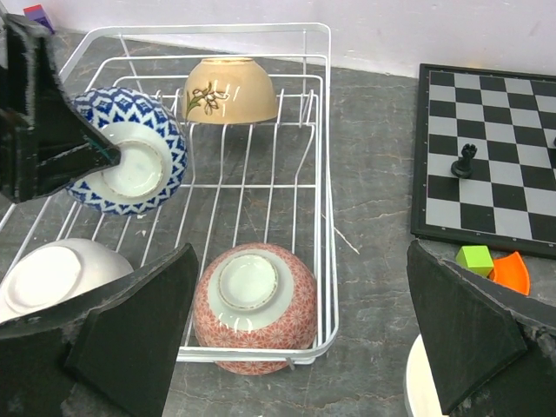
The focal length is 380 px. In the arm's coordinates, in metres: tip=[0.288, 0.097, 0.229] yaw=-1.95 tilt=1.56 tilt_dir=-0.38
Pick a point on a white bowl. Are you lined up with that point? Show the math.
White bowl: pixel (72, 265)
Going straight down, the gripper lands at: (308, 356)
Offset right in the image ≈ -0.195 m
Offset up in the image ≈ 0.075 m
Image right, in the arm's axes = (cos(yaw), sin(yaw)) = (cos(-1.95), sin(-1.95)) = (-0.370, -0.929)
Image up, in the arm's axes = (-sin(yaw), cos(yaw)) = (0.929, -0.370)
Move = offset right * image right + offset up * image up = -0.195 * (-0.370, -0.929) + 0.075 * (0.929, -0.370) = (0.142, 0.153) m
Goal = tip + move = (0.288, 0.097) + (0.142, 0.153) = (0.430, 0.250) m
Length of the move = sqrt(0.142^2 + 0.153^2) = 0.209 m
Lined up (within 0.02 m)? 0.209 >= 0.02, so no
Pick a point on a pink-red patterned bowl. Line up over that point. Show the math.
Pink-red patterned bowl: pixel (256, 288)
Going straight down, the gripper lands at: (308, 356)
Offset right in the image ≈ -0.040 m
Offset up in the image ≈ 0.054 m
Image right, in the arm's axes = (cos(yaw), sin(yaw)) = (cos(-1.95), sin(-1.95)) = (-0.370, -0.929)
Image up, in the arm's axes = (-sin(yaw), cos(yaw)) = (0.929, -0.370)
Move = offset right * image right + offset up * image up = -0.040 * (-0.370, -0.929) + 0.054 * (0.929, -0.370) = (0.065, 0.017) m
Goal = tip + move = (0.288, 0.097) + (0.065, 0.017) = (0.353, 0.114) m
Length of the move = sqrt(0.065^2 + 0.017^2) = 0.067 m
Lined up before moving (within 0.02 m)? 0.067 >= 0.02, so no
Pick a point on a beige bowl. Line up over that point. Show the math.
Beige bowl: pixel (231, 95)
Going straight down, the gripper lands at: (308, 356)
Offset right in the image ≈ -0.082 m
Offset up in the image ≈ 0.267 m
Image right, in the arm's axes = (cos(yaw), sin(yaw)) = (cos(-1.95), sin(-1.95)) = (-0.370, -0.929)
Image up, in the arm's axes = (-sin(yaw), cos(yaw)) = (0.929, -0.370)
Move = offset right * image right + offset up * image up = -0.082 * (-0.370, -0.929) + 0.267 * (0.929, -0.370) = (0.278, -0.023) m
Goal = tip + move = (0.288, 0.097) + (0.278, -0.023) = (0.566, 0.074) m
Length of the move = sqrt(0.278^2 + (-0.023)^2) = 0.279 m
Lined up before moving (within 0.02 m)? 0.279 >= 0.02, so no
